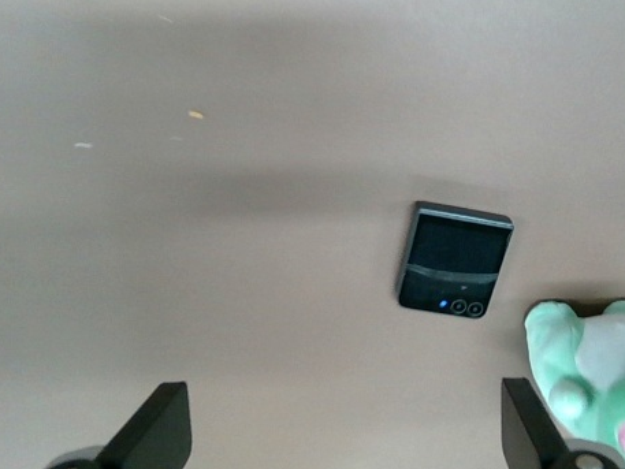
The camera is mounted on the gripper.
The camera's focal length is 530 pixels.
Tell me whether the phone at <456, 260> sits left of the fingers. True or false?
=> False
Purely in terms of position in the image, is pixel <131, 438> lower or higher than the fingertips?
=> Lower
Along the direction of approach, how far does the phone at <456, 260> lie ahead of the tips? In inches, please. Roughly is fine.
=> 9 inches
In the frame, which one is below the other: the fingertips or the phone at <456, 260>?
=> The fingertips
